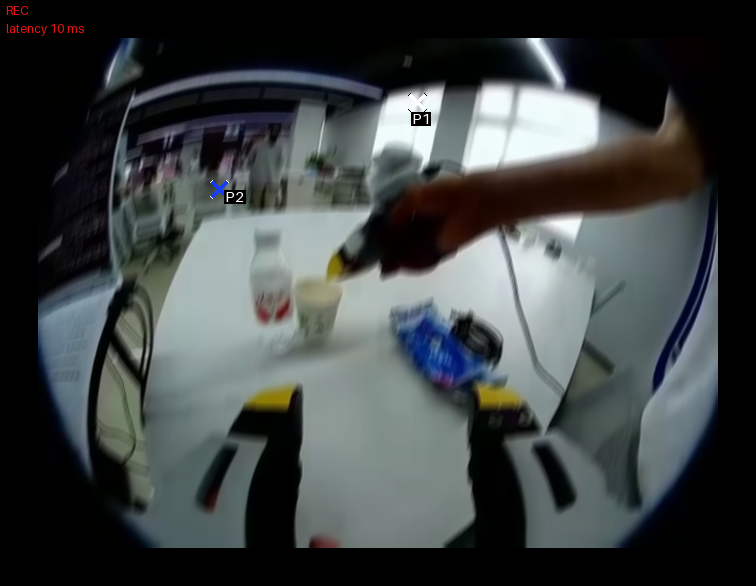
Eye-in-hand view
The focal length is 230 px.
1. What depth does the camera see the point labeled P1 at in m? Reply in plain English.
That's 2.984 meters.
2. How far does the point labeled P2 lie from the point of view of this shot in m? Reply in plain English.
Around 1.550 meters.
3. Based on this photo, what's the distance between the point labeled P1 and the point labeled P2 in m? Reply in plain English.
Just about 3.584 meters.
